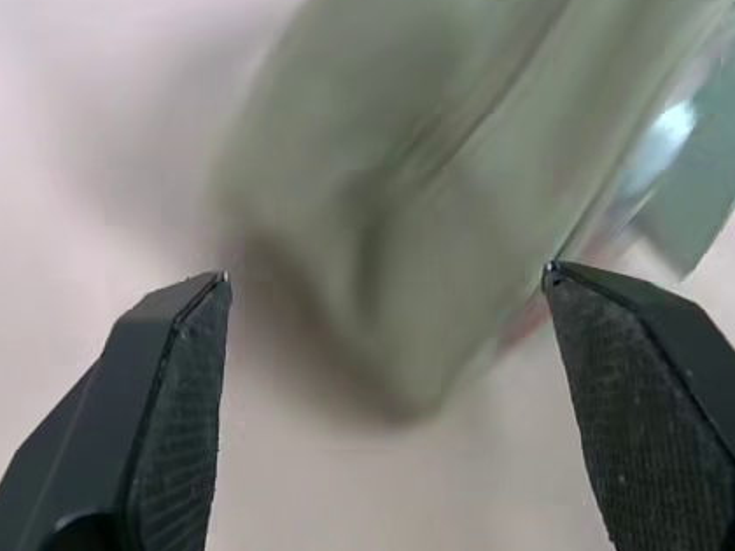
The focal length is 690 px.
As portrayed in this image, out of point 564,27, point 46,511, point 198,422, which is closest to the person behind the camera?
point 46,511

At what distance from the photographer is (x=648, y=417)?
0.240 feet

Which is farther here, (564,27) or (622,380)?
(564,27)

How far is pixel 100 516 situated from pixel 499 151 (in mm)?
110

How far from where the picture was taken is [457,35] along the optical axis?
5.67 inches

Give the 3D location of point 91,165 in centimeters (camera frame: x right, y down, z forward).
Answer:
(-8.5, -3.4, 20.7)

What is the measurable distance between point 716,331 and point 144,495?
61 millimetres

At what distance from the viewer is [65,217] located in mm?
192

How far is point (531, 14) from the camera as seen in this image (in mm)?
139

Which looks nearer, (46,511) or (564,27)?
(46,511)

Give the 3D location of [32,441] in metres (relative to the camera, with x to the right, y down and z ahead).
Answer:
(-0.031, 0.016, 0.063)

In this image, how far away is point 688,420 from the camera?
0.07m

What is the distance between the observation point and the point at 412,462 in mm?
166

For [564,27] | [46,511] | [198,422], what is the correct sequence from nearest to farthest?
[46,511]
[198,422]
[564,27]

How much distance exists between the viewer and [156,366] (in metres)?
0.07

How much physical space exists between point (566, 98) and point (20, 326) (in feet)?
0.45

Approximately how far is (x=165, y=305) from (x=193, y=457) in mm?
18

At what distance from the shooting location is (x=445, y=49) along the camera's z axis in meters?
0.14

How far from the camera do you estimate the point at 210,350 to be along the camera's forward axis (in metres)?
0.09

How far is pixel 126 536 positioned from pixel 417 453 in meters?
0.12

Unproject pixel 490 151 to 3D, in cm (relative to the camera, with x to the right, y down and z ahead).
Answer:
(2.6, -2.6, 14.4)
